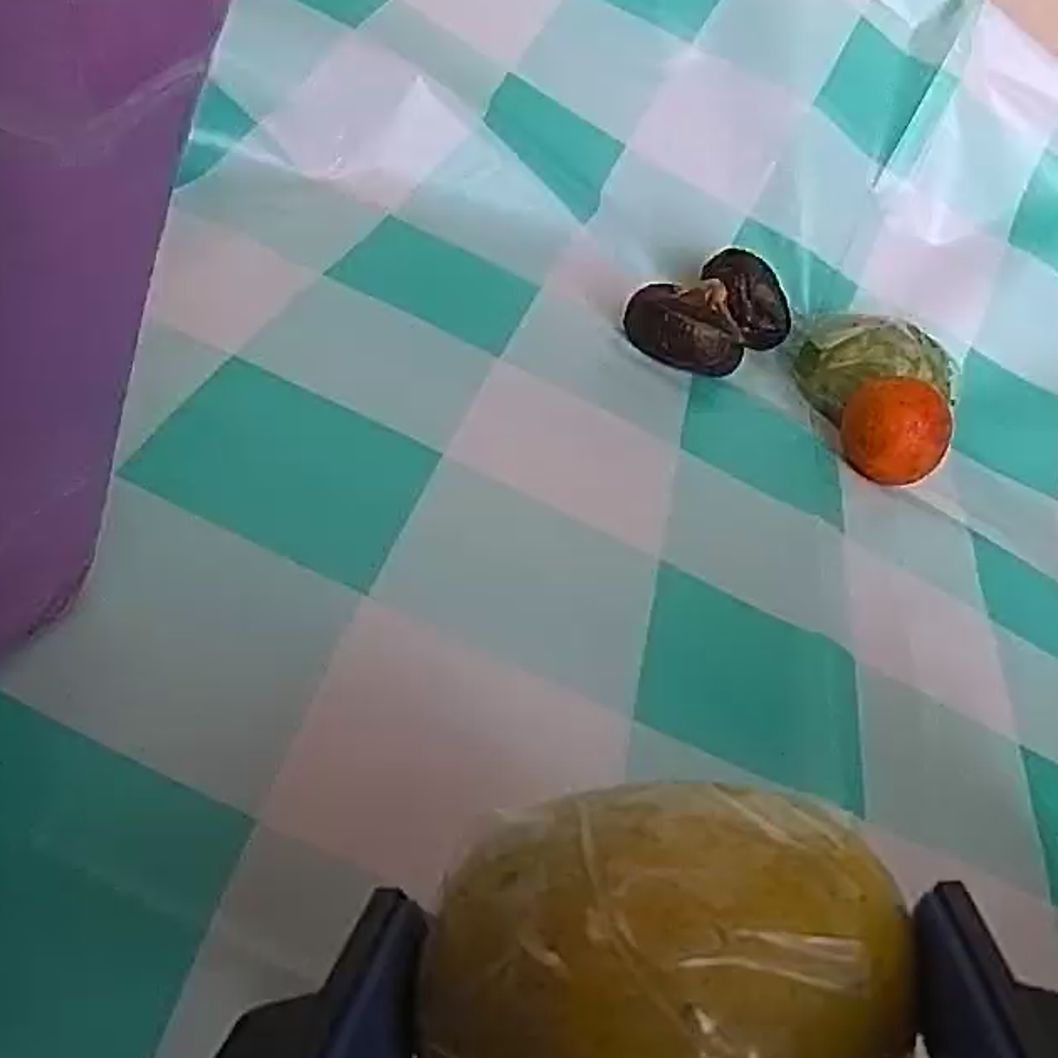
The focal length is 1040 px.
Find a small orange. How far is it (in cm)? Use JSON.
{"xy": [897, 424], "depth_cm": 33.5}
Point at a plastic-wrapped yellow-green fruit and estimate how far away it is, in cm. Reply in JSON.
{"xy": [664, 991], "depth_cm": 9.7}
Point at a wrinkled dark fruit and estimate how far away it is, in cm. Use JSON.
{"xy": [748, 279], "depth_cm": 36.7}
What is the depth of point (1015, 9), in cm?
68.1
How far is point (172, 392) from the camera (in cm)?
20.5
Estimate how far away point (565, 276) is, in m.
0.344
